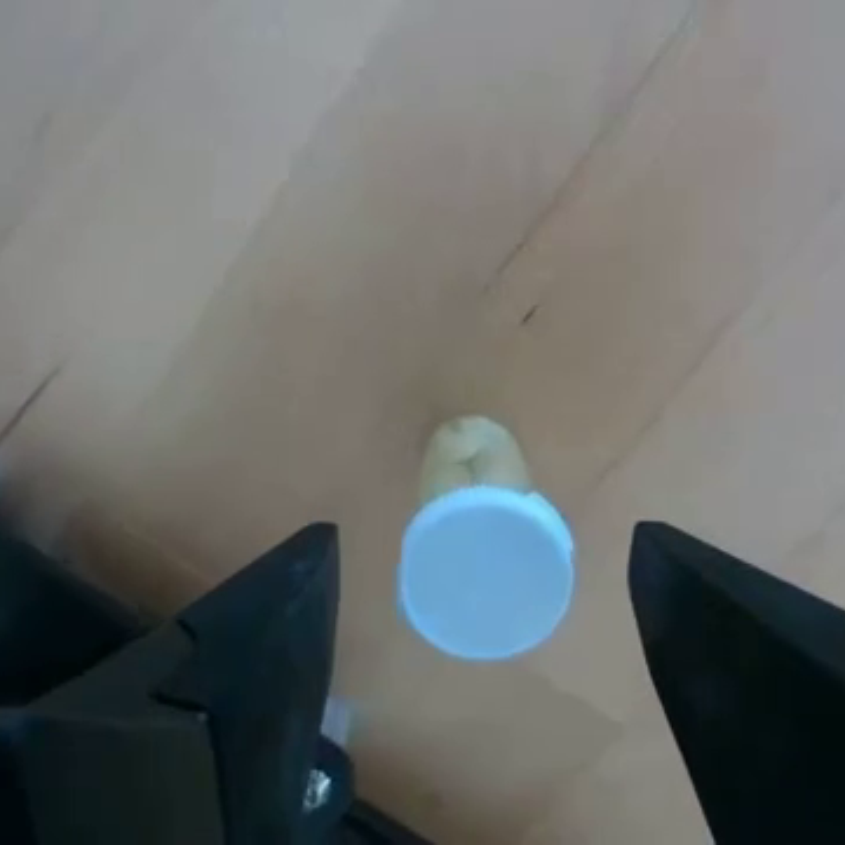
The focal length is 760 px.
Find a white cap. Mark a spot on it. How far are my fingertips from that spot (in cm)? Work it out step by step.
Where the fingertips would meet: pixel (477, 561), depth ~ 11.0 cm
White cap: pixel (487, 543), depth ~ 10.6 cm
Forward = object depth - fingertip depth = 10.6 - 11.0 = -0.4 cm
Right of the fingertips ~ 0.1 cm
Down from the fingertips ~ -0.3 cm
Straight-line distance = sqrt(forward**2 + right**2 + down**2) = sqrt((-0.4)**2 + 0.1**2 + (-0.3)**2) = 0.5 cm
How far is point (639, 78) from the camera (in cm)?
14.3
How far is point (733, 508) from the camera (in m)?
0.17
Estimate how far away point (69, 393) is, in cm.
15.7
